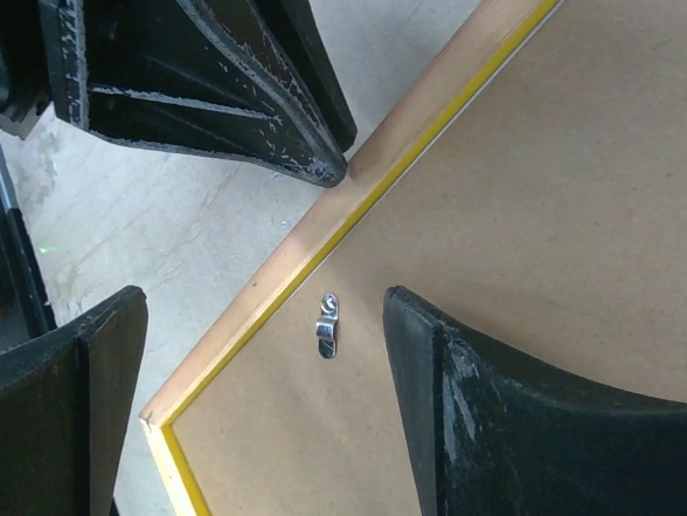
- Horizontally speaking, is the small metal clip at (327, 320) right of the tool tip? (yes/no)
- yes
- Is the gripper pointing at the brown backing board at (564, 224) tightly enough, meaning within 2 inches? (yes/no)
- no
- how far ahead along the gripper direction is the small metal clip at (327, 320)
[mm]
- Around 15 millimeters to go.
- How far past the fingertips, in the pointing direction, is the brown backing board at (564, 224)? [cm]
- 1.0 centimeters from the fingertips.
